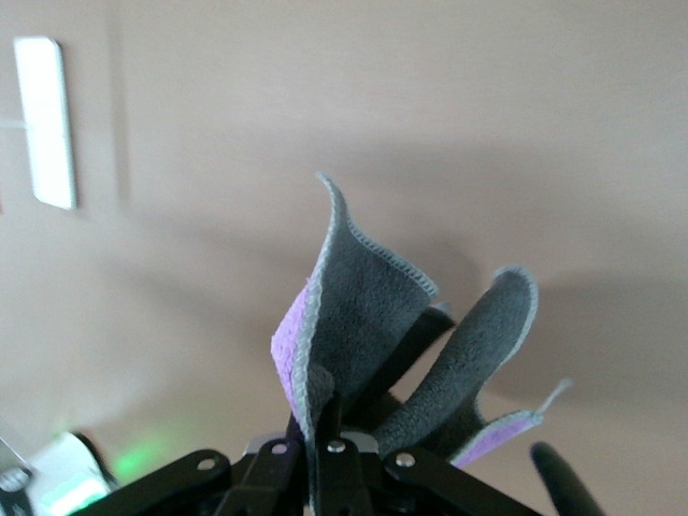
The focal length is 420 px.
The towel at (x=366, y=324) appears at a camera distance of 18 cm.
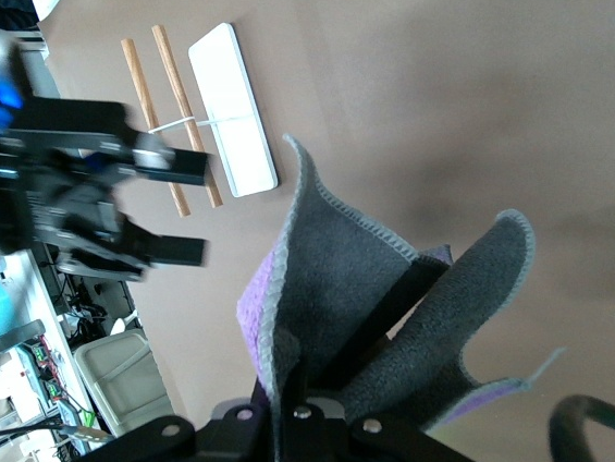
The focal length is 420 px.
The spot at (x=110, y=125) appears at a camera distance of 29 cm.
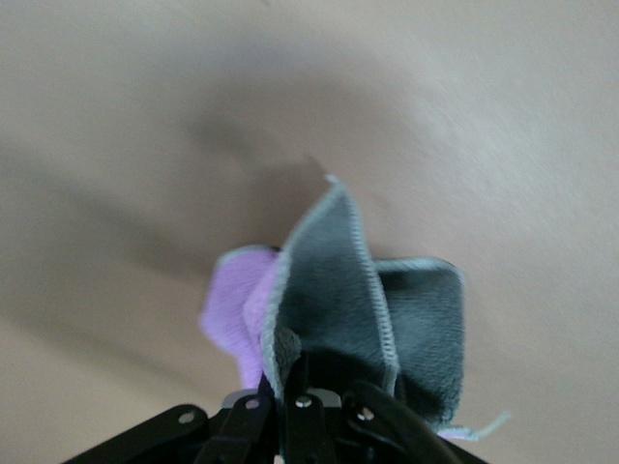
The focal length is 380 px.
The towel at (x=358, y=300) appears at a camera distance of 18 cm.
